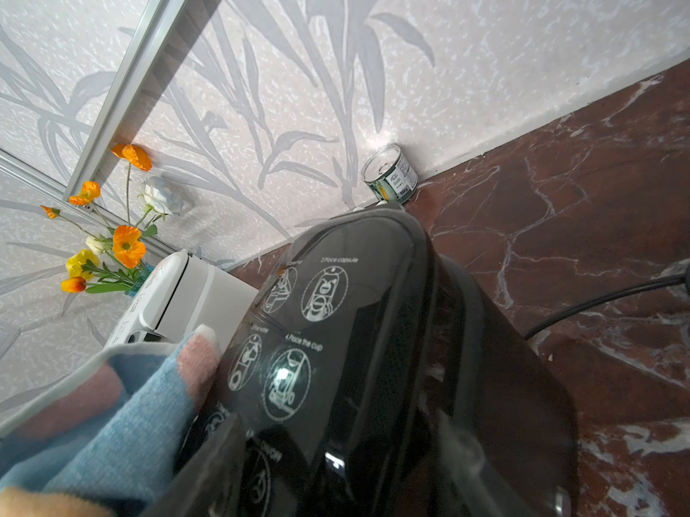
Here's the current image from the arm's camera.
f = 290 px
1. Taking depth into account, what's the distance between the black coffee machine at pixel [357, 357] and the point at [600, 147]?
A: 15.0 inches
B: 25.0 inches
A
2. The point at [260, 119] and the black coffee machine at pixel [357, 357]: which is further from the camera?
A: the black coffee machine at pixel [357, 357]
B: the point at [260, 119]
B
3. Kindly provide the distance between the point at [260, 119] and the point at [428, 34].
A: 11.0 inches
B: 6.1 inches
A
